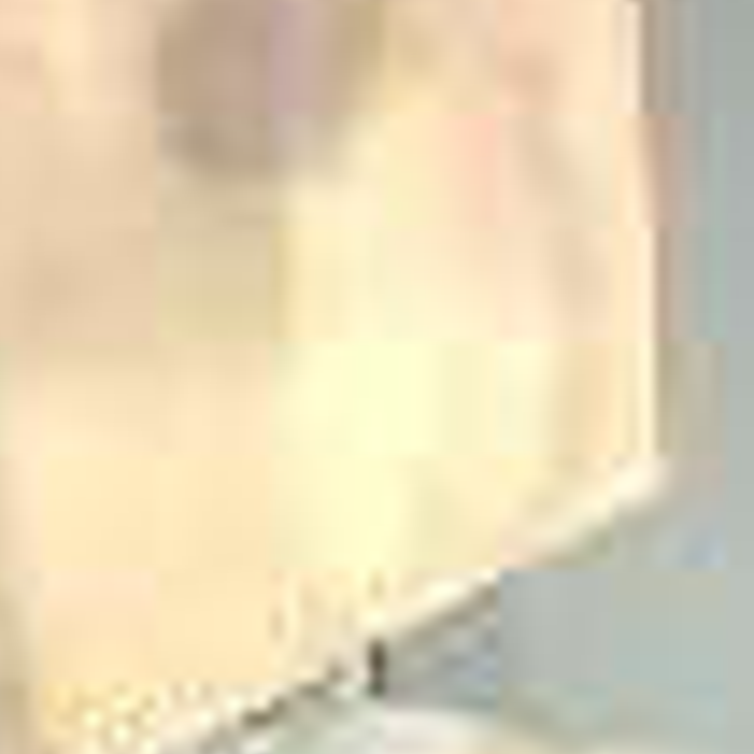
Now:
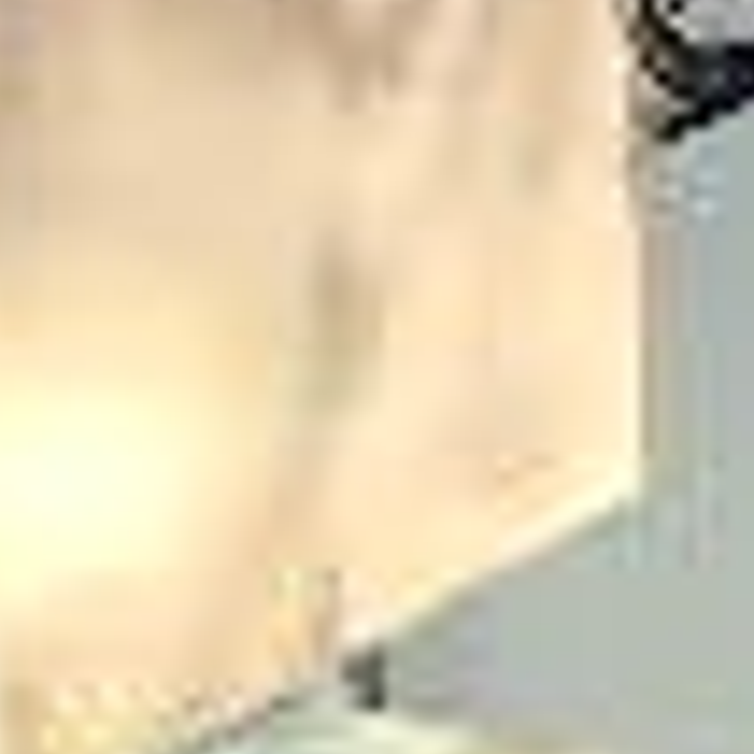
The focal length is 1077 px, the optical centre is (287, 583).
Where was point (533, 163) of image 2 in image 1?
[558, 164]
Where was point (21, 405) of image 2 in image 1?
[31, 400]
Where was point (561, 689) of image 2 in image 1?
[574, 694]
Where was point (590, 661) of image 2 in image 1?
[603, 665]
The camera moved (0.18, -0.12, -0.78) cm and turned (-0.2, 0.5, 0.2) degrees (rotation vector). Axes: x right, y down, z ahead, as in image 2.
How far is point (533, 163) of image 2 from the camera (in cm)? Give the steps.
Match in image 1: (558, 164)
Lens distortion: too large to triangulate
Estimated depth ≈ 58.0 cm
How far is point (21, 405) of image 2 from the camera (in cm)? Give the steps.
Match in image 1: (31, 400)
Lens distortion: small
Corrected for the turn = (31, 400) rotated by (0.2, -0.5, -0.2) degrees = (20, 397)
Shift in y = 397 - 405 = -8 px, too small to triangulate
Estimated depth ≈ 35.0 cm
